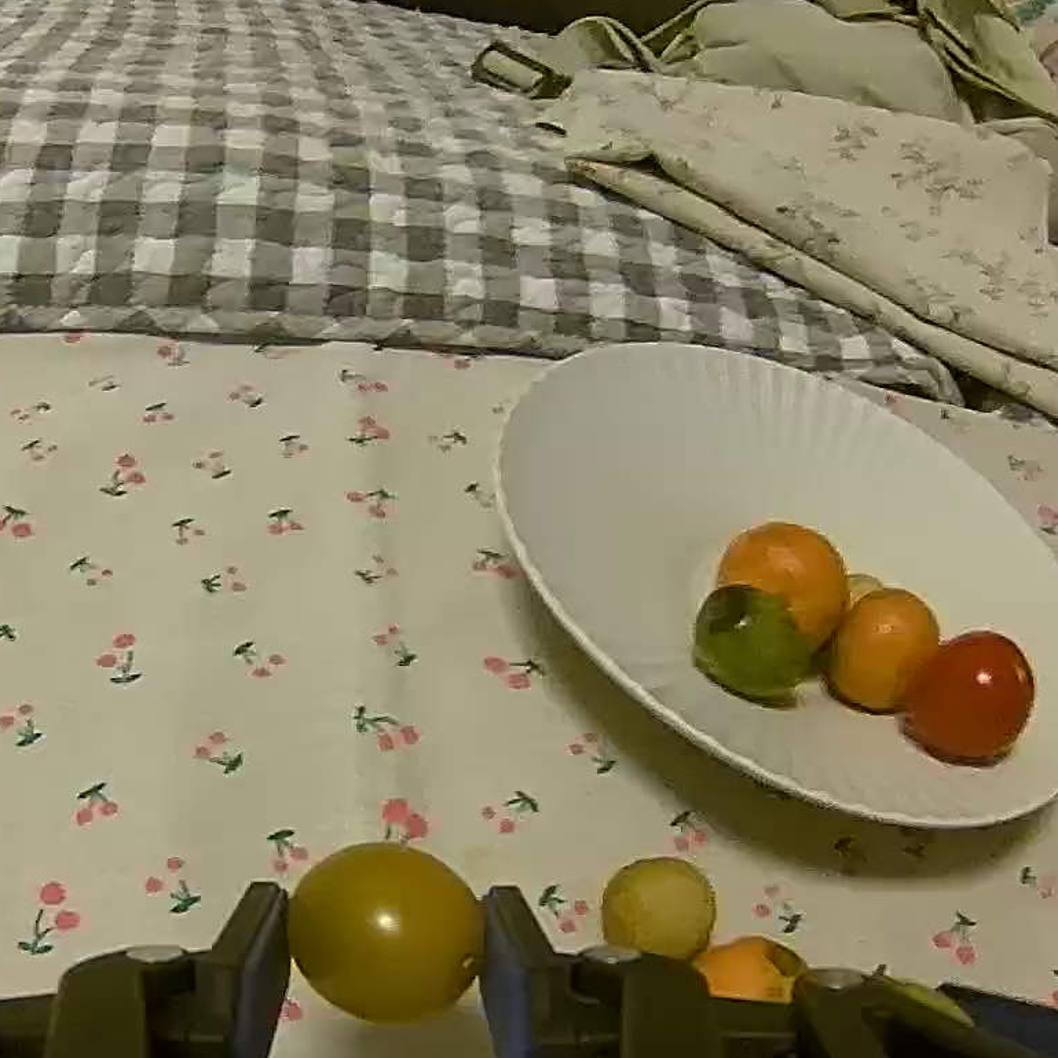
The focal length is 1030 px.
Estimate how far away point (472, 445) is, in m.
0.363
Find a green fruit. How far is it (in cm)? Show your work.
Location: (746, 640)
Edge pixels: (737, 693), (766, 593)
Span in the image = √((766 - 737)² + (693 - 593)²) = 104 px
Real span ≈ 2.9 cm
Depth = focal length × real span / span in the image = 1030 × 2.9 / 104 = 28.7 cm
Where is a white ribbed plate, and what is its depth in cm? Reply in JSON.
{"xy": [640, 460], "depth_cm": 33.8}
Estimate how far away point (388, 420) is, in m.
0.363
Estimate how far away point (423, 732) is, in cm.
27.5
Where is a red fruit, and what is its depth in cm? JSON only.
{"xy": [967, 702], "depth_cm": 24.9}
